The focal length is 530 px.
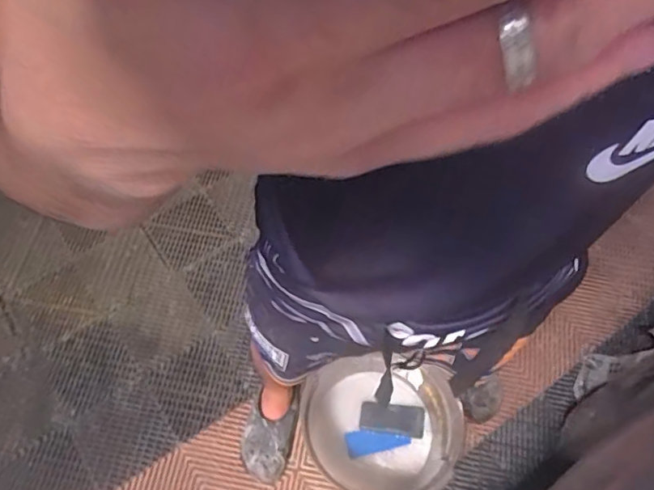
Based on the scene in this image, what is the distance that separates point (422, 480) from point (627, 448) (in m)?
0.45

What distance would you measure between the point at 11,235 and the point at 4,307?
0.22 m

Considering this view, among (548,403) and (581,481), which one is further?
(548,403)

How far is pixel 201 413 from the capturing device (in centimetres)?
129.9

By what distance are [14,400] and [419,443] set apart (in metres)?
0.98

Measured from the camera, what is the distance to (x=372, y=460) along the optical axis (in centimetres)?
116.0

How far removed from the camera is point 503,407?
4.259ft

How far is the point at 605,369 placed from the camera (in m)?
1.32

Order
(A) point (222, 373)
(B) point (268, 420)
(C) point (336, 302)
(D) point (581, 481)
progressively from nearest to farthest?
(C) point (336, 302) → (D) point (581, 481) → (B) point (268, 420) → (A) point (222, 373)

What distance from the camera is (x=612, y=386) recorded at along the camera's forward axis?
119.3 cm

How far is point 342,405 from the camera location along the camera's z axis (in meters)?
1.22

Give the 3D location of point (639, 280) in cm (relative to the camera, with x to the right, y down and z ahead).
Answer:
(85.5, 9.9, 142.6)

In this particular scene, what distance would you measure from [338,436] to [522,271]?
2.963 feet

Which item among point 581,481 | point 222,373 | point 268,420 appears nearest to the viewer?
point 581,481

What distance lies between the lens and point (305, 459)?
1253 mm

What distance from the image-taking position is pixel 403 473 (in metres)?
1.14

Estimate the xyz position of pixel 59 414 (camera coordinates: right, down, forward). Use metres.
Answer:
(-0.648, 0.411, 1.285)

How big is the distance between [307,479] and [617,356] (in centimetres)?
83.4

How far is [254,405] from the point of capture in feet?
4.23

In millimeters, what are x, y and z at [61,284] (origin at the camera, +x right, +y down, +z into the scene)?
(-709, 105, 1419)

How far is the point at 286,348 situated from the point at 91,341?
870 mm

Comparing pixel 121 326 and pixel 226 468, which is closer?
pixel 226 468
